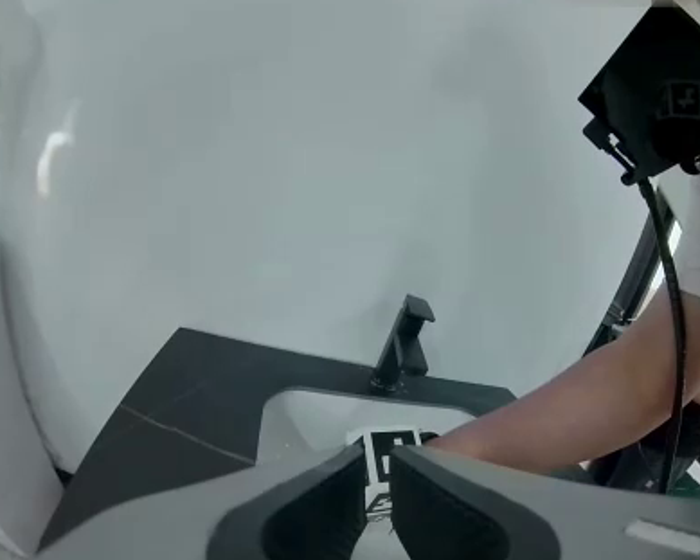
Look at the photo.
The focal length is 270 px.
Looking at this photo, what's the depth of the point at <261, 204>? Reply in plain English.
I'd estimate 440 millimetres.
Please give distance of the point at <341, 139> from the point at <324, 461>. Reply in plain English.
It comes to 452 millimetres.
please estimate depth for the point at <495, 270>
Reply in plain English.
Approximately 532 millimetres.
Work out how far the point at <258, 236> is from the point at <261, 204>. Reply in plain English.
Best guess: 54 millimetres.
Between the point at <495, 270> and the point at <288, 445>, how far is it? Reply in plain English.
Best guess: 519 millimetres.
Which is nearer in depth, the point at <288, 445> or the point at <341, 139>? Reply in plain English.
It looks like the point at <288, 445> is nearer.
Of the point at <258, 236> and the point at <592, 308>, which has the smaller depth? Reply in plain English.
The point at <258, 236>, it seems.
